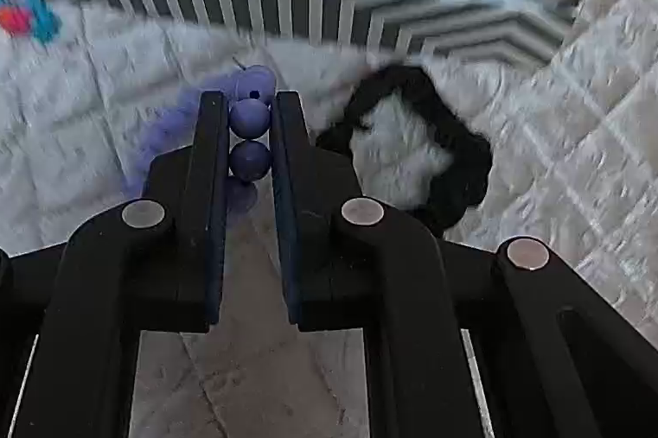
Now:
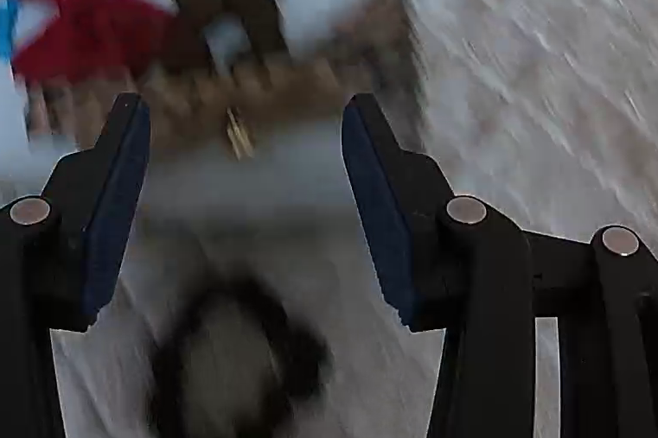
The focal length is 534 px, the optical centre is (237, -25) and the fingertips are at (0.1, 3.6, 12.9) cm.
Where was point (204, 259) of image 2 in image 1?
[368, 65]
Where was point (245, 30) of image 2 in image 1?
out of view
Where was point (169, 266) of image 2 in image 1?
[335, 71]
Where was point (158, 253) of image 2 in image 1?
[325, 60]
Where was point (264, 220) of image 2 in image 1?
[424, 36]
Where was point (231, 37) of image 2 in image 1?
out of view
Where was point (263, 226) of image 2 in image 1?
[423, 41]
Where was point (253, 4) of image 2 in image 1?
out of view
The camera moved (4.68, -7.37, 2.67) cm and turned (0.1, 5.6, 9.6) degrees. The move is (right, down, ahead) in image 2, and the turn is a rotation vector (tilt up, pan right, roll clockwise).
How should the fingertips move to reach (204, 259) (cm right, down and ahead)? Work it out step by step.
In image 1: (368, 65)
Lens distortion: too large to triangulate
Depth by eye ≈ 16.9 cm
Right of the camera ≈ -1.2 cm
Down from the camera ≈ 10.0 cm
From the fingertips = (right, down, depth) - fingertips = (-1.2, 10.0, 16.9) - (0.1, 3.6, 12.9) = (-1.3, 6.4, 4.0) cm
Between the fingers? no
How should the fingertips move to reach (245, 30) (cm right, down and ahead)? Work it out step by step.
In image 1: out of view, so can't triangulate
Depth by eye ≈ 21.6 cm
Right of the camera = (x - centre x) × depth / focal length = (245 - 237) × 21.6 / 534 = 0.3 cm
Down from the camera = (y - centre y) × depth / focal length = (30 - (-25)) × 21.6 / 534 = 2.2 cm
From the fingertips = (right, down, depth) - fingertips = (0.3, 2.2, 21.6) - (0.1, 3.6, 12.9) = (0.2, -1.4, 8.7) cm
Between the fingers? no
